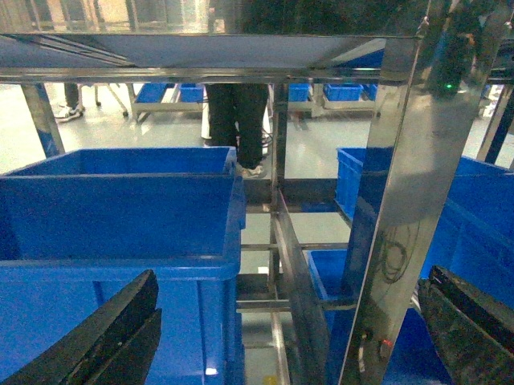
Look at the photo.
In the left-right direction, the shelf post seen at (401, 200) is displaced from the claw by 2.7 in to the right.
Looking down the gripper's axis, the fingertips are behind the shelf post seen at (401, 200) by 3.3 in.
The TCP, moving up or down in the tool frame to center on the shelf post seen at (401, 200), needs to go 0.9 in down.
